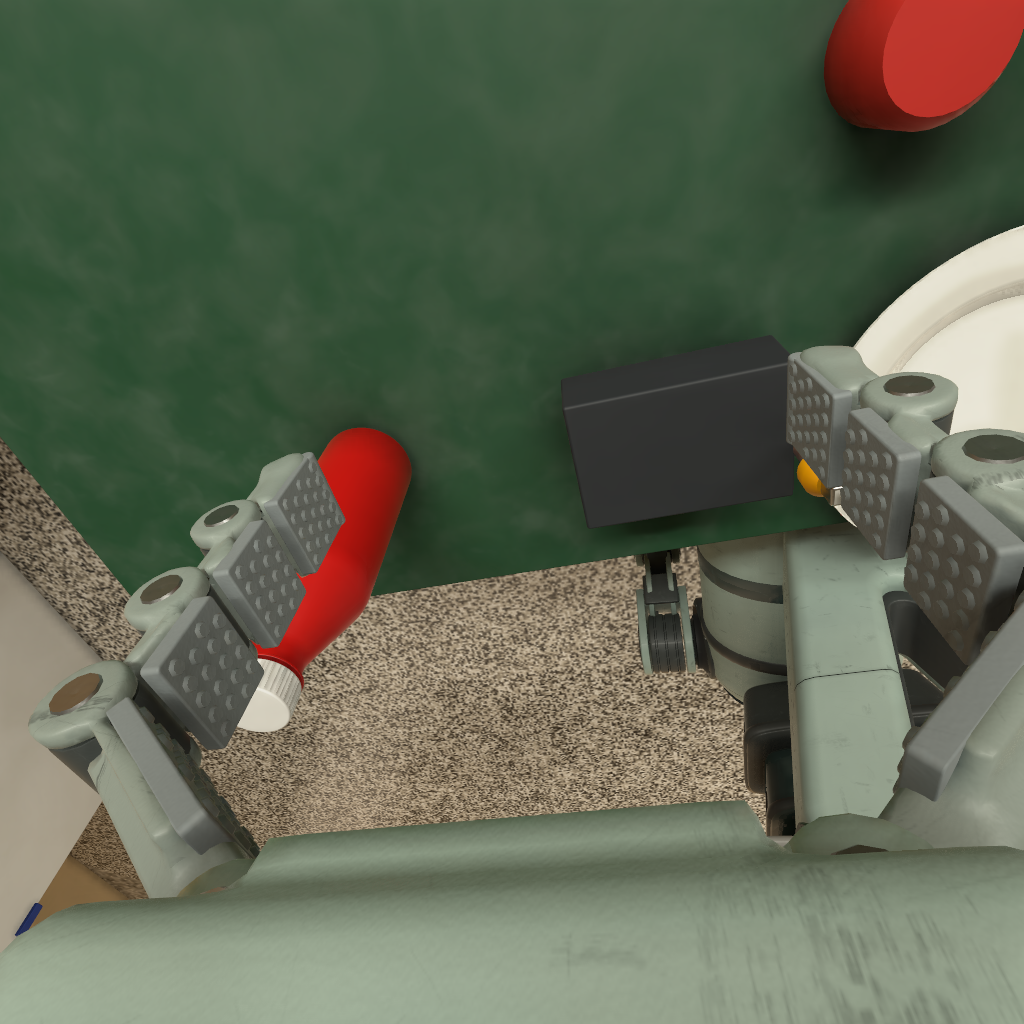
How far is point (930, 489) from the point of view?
0.281 feet

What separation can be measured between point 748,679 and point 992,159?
628 mm

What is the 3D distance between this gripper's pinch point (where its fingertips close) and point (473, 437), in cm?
28.6

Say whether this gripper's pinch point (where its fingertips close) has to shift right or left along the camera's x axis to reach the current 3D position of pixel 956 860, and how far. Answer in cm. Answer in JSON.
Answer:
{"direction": "right", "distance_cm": 2.0}

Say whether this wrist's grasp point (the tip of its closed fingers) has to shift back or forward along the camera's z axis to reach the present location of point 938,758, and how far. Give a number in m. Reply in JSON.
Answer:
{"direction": "back", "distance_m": 0.093}

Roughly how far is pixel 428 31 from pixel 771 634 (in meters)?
0.68

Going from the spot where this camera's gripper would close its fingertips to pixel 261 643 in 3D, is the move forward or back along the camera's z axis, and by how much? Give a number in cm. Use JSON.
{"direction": "back", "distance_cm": 2.4}

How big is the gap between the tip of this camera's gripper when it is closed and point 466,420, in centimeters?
28.1

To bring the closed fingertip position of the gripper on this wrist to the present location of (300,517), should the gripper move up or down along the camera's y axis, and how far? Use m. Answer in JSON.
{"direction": "down", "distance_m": 0.018}

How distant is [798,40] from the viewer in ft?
0.96

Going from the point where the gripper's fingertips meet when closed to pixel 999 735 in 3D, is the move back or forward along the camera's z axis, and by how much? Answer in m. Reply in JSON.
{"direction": "back", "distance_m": 0.093}

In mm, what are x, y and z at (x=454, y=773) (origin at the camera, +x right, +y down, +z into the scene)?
(-200, 908, 2044)

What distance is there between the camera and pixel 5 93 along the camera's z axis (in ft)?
1.05

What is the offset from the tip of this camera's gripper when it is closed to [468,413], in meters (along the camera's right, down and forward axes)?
(-0.039, -0.053, 0.270)

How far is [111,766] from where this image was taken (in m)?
0.09

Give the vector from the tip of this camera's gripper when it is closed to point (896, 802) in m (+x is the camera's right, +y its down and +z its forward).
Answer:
(0.031, 0.046, -0.090)

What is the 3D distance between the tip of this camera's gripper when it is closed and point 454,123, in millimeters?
262

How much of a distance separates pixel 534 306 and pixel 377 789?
7.034 feet

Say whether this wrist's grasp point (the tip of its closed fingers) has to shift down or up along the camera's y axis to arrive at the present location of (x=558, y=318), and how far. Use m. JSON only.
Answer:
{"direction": "up", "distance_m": 0.107}

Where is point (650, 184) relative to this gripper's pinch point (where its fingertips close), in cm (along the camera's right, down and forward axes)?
(7.0, -16.8, 18.4)
